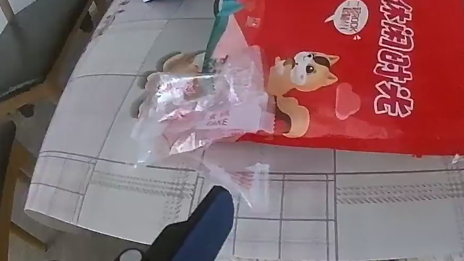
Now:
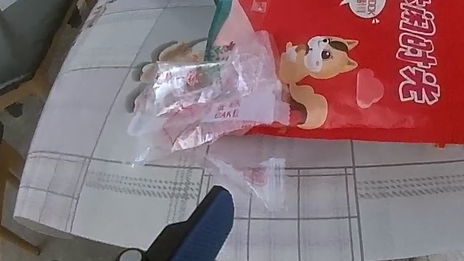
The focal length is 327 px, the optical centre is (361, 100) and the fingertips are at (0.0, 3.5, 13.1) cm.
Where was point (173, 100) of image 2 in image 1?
[173, 108]
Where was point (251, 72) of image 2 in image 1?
[241, 85]
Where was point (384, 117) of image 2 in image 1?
[360, 128]
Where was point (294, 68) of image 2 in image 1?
[280, 81]
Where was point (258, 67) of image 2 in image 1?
[247, 80]
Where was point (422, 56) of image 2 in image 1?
[398, 71]
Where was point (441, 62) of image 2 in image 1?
[417, 77]
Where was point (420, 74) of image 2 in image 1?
[395, 88]
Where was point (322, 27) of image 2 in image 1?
[308, 43]
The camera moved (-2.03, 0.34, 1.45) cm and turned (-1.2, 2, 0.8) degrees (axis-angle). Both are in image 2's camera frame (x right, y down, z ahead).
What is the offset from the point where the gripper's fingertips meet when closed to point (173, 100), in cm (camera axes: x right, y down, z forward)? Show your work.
In image 1: (173, 108)
Lens distortion: too large to triangulate
Depth ~ 19.3 cm
Right of the camera ~ -12.5 cm
Down from the camera ~ 0.0 cm
Offset = (right, down, depth) - fingertips = (-12.5, 0.0, 19.3) - (0.0, 3.5, 13.1) = (-12.5, -3.5, 6.2) cm
If I closed now, would that point be between the fingertips? no
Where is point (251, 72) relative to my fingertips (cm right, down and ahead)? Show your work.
In image 1: (241, 85)
Lens distortion: small
With the camera's turn undone = (241, 85) rotated by (1.2, -2, -0.8) degrees = (227, 80)
Parallax in x = 227 - 251 = -24 px
Pixels from centre = 227 - 361 = -134 px
Depth = (focal length * move right - pixels from centre * move ahead) / parallax = (327 * (-2.03) - (-134) * 1.45) / (-24) = (-663.81 - (-194.3)) / (-24) = -469.51 / (-24) = 19.6 cm
Right of the camera ~ -6.9 cm
Down from the camera ~ -1.8 cm
Offset = (right, down, depth) - fingertips = (-6.9, -1.8, 19.6) - (0.0, 3.5, 13.1) = (-6.9, -5.3, 6.5) cm
If I closed now, would that point be between the fingertips? no
